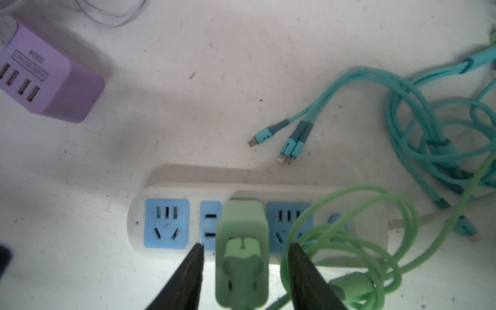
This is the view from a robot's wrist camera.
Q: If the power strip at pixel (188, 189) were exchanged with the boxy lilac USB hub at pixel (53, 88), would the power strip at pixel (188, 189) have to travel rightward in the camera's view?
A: No.
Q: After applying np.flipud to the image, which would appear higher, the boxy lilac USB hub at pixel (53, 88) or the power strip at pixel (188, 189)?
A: The power strip.
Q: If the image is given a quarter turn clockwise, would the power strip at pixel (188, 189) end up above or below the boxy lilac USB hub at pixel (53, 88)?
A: Below.
